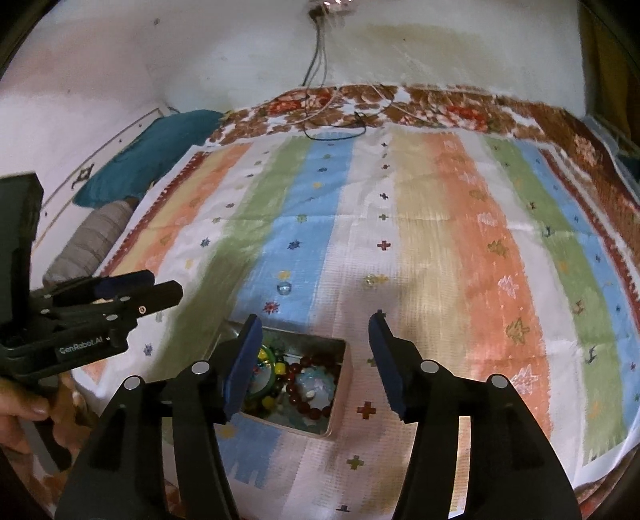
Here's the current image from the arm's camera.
**I'm checking: the spot at (x=261, y=281) further than 8 inches from the camera?
Options: No | Yes**
Yes

**The spot at (x=336, y=269) vs the spot at (x=141, y=249): is the first one nearer the camera?
Options: No | Yes**
Yes

**How far is the spot at (x=311, y=265) from where the picture was taken?
Options: 14.2 inches | 31.3 inches | 21.1 inches**
14.2 inches

**When you look at this photo, can you tell me which of the two, the spot at (x=503, y=149) or the spot at (x=351, y=235), is positioned farther away from the camera that took it?
Options: the spot at (x=351, y=235) | the spot at (x=503, y=149)**
the spot at (x=503, y=149)

**How far does the camera sit from the spot at (x=263, y=135)?
Options: 7.0 inches | 3.4 inches | 14.4 inches | 29.9 inches**
29.9 inches

**Work out how far the spot at (x=351, y=235) is from the spot at (x=261, y=281).
Options: 6.1 inches | 2.8 inches | 1.3 inches**
6.1 inches

**Between the spot at (x=141, y=249) and the spot at (x=263, y=135), what's the distance?
Options: 45.9 inches | 10.1 inches | 97.9 inches | 21.5 inches**
21.5 inches

**I need the actual distance from the spot at (x=503, y=149) to the spot at (x=311, y=265), not the on-screen one.
Options: 12.4 inches | 24.6 inches**
24.6 inches

